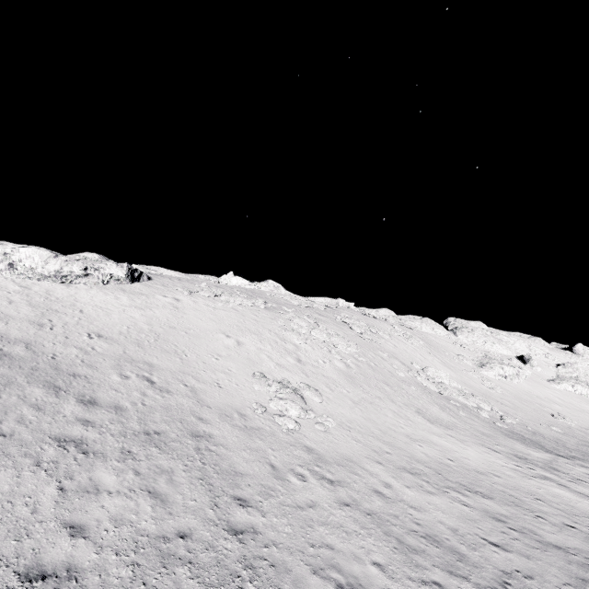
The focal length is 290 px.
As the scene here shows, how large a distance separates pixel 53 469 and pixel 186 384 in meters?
7.01

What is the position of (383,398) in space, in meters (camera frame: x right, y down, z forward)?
(6.41, 7.48, 21.27)

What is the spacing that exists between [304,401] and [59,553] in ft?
38.9

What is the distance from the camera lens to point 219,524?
780cm

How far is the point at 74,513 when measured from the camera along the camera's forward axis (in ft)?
22.2

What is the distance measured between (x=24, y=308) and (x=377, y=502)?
2098 centimetres

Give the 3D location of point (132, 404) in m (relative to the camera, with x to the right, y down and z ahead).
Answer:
(-6.46, 4.37, 11.71)

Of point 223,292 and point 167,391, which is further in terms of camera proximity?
point 223,292

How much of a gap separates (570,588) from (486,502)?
390 centimetres

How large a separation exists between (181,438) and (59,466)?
144 inches

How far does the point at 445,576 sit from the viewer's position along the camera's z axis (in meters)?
8.25

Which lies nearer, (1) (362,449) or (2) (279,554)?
(2) (279,554)

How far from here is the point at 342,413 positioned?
17250mm

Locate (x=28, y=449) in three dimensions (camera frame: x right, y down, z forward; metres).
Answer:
(-7.28, 4.24, 8.05)

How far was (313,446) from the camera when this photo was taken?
43.0ft

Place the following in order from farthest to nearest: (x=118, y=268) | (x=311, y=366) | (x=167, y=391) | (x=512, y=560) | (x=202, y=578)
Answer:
(x=118, y=268)
(x=311, y=366)
(x=167, y=391)
(x=512, y=560)
(x=202, y=578)

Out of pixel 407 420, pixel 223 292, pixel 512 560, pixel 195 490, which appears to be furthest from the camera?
pixel 223 292

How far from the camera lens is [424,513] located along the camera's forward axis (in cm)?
1089

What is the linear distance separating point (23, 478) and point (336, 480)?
376 inches

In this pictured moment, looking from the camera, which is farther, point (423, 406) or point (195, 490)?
point (423, 406)

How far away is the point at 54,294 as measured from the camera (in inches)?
818

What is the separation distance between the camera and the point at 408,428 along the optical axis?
723 inches

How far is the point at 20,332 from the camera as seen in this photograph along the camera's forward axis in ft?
46.6
